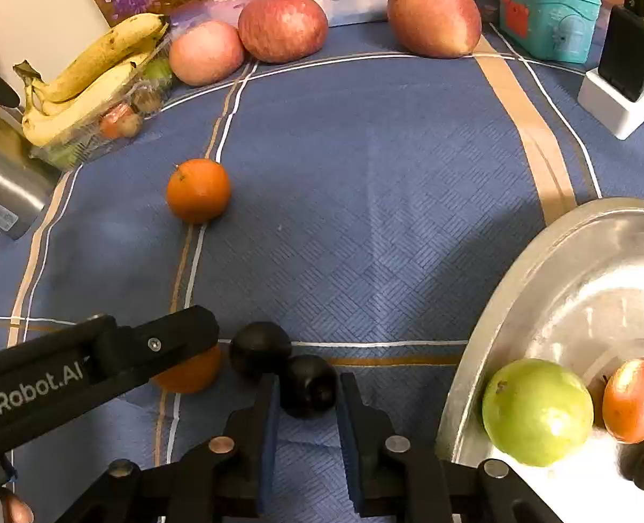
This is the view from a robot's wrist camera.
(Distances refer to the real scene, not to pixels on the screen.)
Tell me the distance between the point at (420, 349) and the point at (465, 485). Reply in plain English.
The estimated distance from the point at (465, 485) to the point at (420, 349) is 7.1 centimeters.
Check whether the distance from the camera to the point at (46, 268) is below 10 centimeters.
nope
the depth at the point at (393, 207)? Reply in plain English.
The picture puts the point at (393, 207) at a depth of 16.0 centimeters.
What's the camera's distance to the point at (168, 244)? Reply in plain English.
The camera is separated from the point at (168, 244) by 18.8 centimeters.
what's the real distance the point at (46, 268) to the point at (393, 207)
Reply in plain English.
Between the point at (46, 268) and the point at (393, 207), the distance is 29.6 centimeters.
When you look at this photo, can you tell me which of the two, the point at (540, 434) or the point at (167, 420), is positioned farther away from the camera that took it? Reply in plain English.
Between the point at (167, 420) and the point at (540, 434), the one that lies farther from the camera is the point at (167, 420).
Tell me the distance from the viewpoint to the point at (420, 349). Reply in plain English.
The distance from the camera to the point at (420, 349) is 12.8 centimeters.
Where along the depth axis is the point at (465, 485), counting from the camera? Reply in plain English.
The point at (465, 485) has a depth from the camera of 5.9 centimeters.
